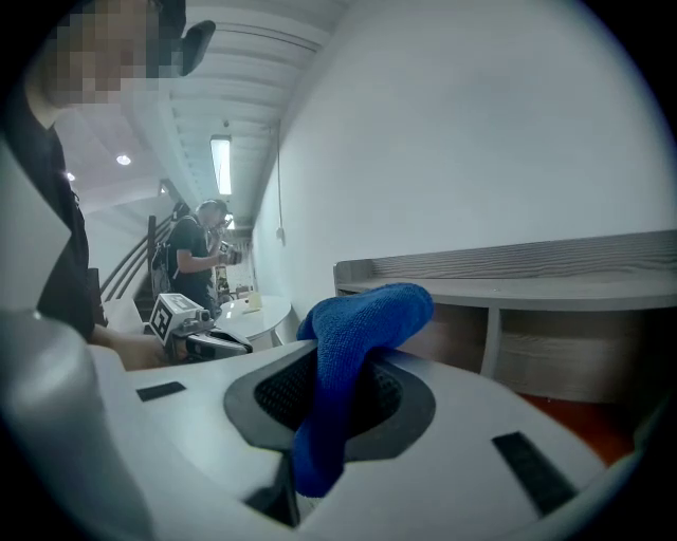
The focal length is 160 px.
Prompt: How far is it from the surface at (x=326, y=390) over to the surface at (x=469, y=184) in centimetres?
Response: 36.9

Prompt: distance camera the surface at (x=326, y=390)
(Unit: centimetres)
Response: 7.4

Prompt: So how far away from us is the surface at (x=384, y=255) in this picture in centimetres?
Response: 43.1

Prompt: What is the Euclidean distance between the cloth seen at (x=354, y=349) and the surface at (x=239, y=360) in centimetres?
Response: 6.0

